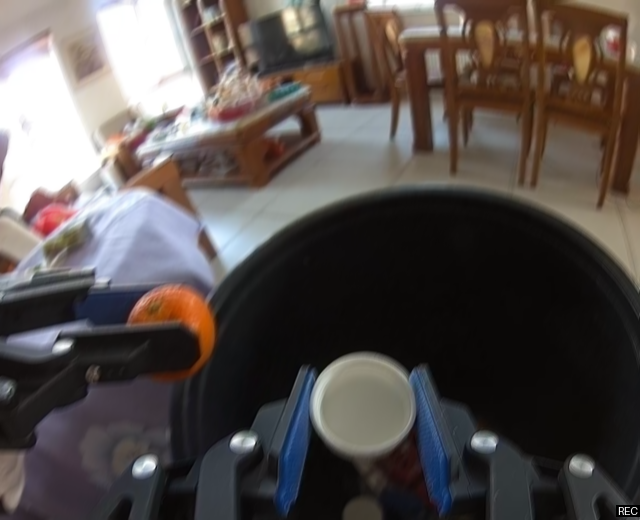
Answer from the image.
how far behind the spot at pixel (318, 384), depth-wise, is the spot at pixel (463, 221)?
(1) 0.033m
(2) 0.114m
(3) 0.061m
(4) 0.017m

(2)

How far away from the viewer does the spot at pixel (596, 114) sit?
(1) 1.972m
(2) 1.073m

(2)

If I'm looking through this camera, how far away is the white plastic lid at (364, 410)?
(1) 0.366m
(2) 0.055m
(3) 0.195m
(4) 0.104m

(4)

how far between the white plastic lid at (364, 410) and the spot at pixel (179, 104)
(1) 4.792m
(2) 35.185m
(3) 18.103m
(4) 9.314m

(1)

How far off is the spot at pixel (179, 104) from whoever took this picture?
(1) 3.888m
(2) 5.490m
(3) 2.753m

(1)

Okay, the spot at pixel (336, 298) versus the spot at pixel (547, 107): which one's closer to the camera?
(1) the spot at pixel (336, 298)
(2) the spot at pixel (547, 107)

(1)

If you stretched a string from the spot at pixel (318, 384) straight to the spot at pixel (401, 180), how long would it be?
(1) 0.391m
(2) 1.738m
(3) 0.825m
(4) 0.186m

(2)

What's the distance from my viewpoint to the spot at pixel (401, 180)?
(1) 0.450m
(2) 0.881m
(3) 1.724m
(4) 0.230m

(3)

